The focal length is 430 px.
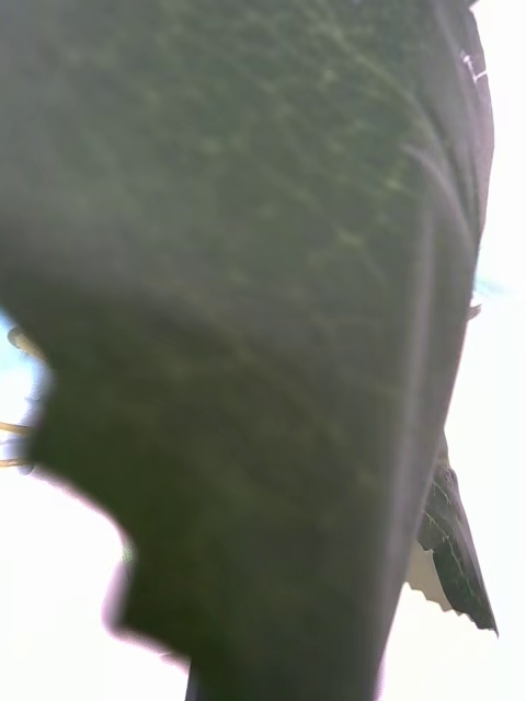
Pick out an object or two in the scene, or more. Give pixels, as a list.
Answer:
- big dark leaf (251, 328)

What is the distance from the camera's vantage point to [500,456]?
1.103 ft

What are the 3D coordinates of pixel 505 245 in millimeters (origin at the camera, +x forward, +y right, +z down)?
(336, 193, -83)

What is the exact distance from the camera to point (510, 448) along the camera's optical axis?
1.099ft

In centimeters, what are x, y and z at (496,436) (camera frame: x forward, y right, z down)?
(33.7, 18.7, 6.8)

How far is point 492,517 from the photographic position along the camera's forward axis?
335 mm

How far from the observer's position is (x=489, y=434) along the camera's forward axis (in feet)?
1.108

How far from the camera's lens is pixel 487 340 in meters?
0.338

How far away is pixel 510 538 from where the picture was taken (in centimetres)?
33.1

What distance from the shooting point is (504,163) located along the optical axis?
33.8 cm

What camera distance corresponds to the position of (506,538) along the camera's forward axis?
0.331 meters
